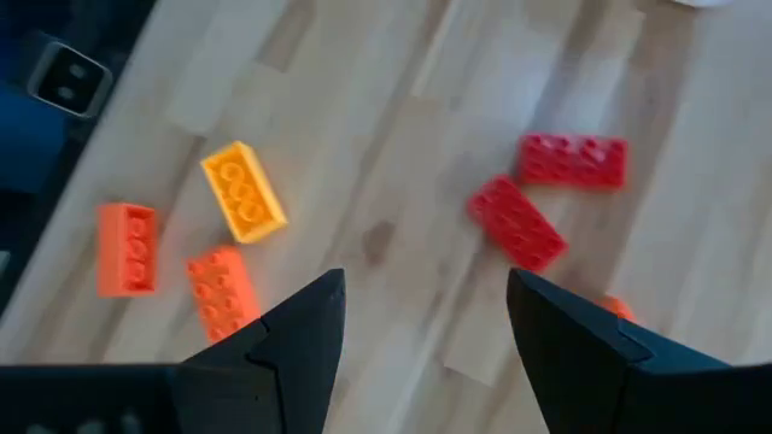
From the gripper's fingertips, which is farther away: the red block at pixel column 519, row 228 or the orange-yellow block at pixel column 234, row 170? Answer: The orange-yellow block
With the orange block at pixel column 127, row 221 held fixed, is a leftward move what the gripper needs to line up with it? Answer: Yep
